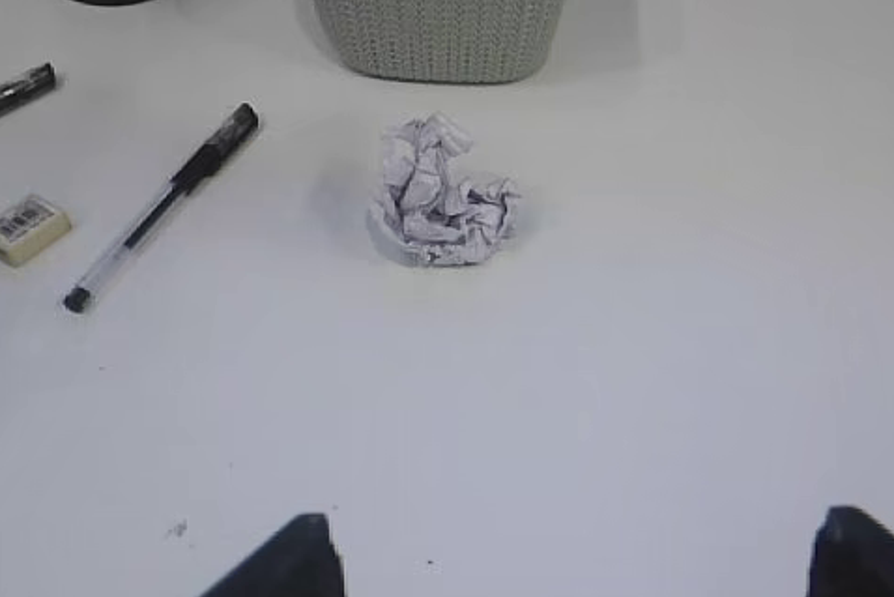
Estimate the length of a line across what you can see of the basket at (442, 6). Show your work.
Actual size ≈ 13.2 cm
Edges: (317, 7), (562, 7)
Apparent size = 562 - 317 = 245 px
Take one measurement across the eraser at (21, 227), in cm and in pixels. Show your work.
Actual size ≈ 2.4 cm
Edges: (11, 209), (37, 254)
Apparent size = √((37 - 11)² + (254 - 209)²) = 52 px
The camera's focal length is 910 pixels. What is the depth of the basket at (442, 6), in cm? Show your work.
Depth = focal length × actual size / apparent size = 910 × 13.2 / 245 = 49.0 cm
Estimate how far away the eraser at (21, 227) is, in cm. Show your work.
Depth = focal length × actual size / apparent size = 910 × 2.4 / 52 = 42.0 cm
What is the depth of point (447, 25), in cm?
49.2
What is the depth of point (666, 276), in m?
0.456
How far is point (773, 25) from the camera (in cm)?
61.1
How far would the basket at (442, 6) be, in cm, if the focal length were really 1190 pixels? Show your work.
Depth = focal length × actual size / apparent size = 1190 × 13.2 / 245 = 64.1 cm
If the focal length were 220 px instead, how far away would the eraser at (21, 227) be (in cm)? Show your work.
Depth = focal length × actual size / apparent size = 220 × 2.4 / 52 = 10.2 cm
